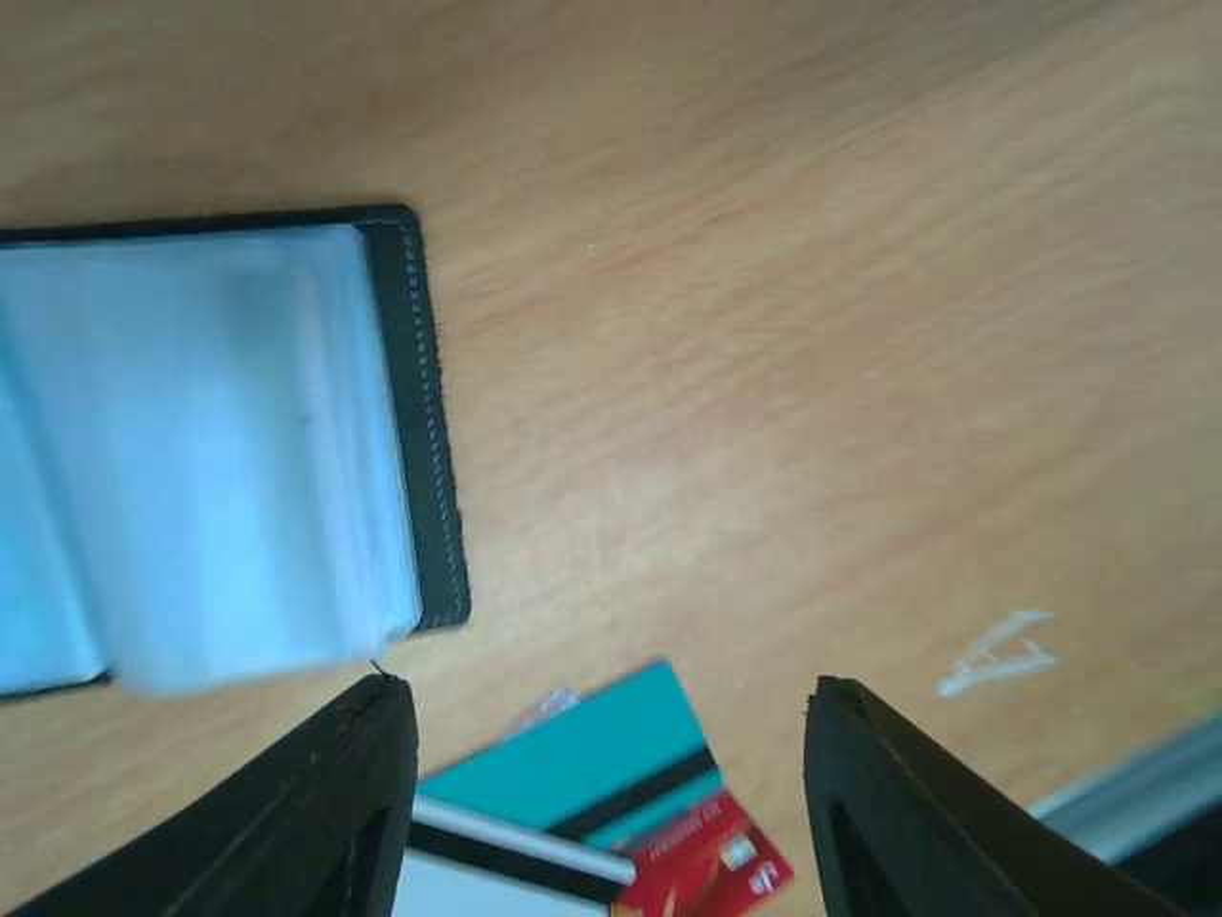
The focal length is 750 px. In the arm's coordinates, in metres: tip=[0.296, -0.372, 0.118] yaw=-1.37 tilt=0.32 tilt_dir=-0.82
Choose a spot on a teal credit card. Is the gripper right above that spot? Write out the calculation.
Teal credit card: pixel (600, 774)
Where the gripper would land: (505, 478)
Error right in the picture ≈ 0.025 m
Error up in the picture ≈ -0.096 m
Picture right, in the arm's axes = (cos(yaw), sin(yaw)) = (cos(-1.37), sin(-1.37)) = (0.199, -0.980)
Picture up, in the arm's axes = (-sin(yaw), cos(yaw)) = (0.980, 0.199)
Move = error right * picture right + error up * picture up = 0.025 * (0.199, -0.980) + (-0.096) * (0.980, 0.199) = (-0.089, -0.044) m
Target = tip + move = (0.296, -0.372) + (-0.089, -0.044) = (0.207, -0.416) m
Length of the move = sqrt((-0.089)^2 + (-0.044)^2) = 0.099 m
Lined up (within 0.02 m)? 0.099 >= 0.02, so no
